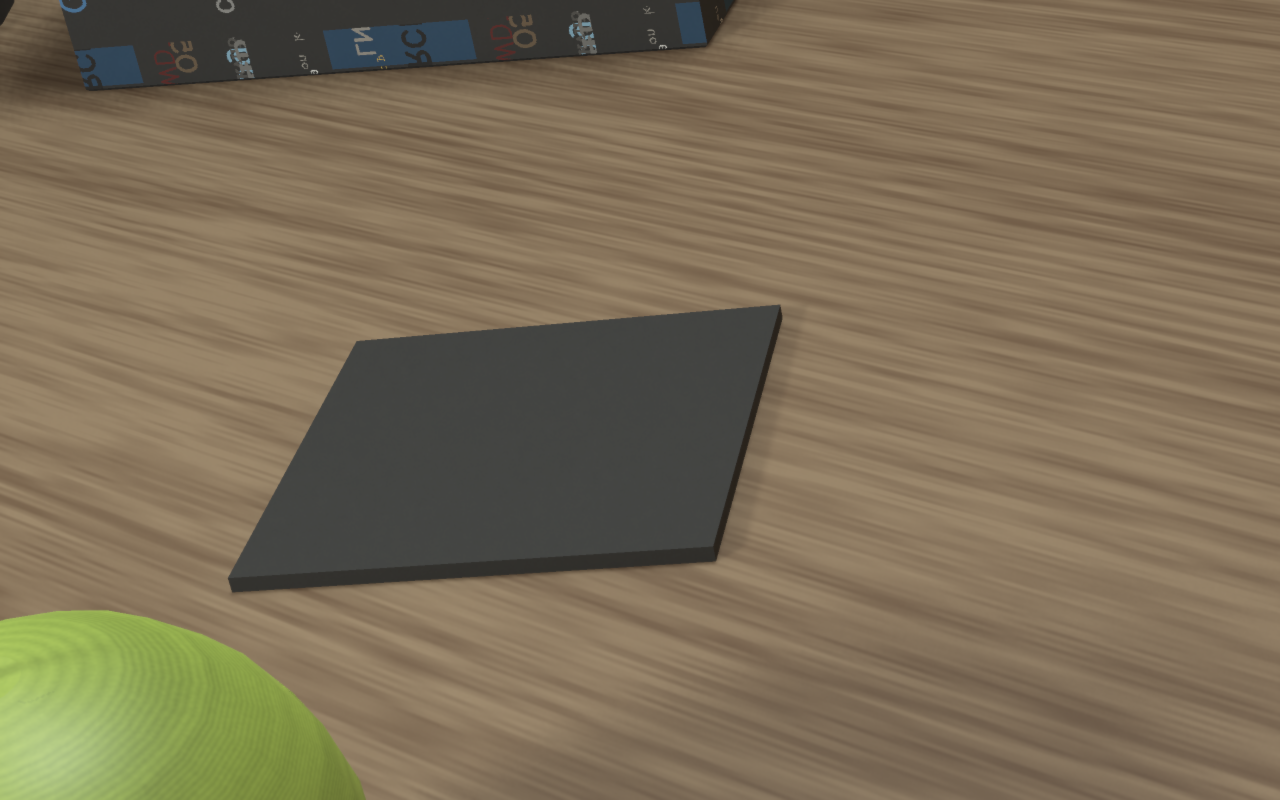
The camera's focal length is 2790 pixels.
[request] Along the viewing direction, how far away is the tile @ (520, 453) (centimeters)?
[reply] 49.6
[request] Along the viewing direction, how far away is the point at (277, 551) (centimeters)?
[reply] 48.1
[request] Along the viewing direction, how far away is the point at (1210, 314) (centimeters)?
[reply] 50.0
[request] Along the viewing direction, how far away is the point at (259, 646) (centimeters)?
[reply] 46.1
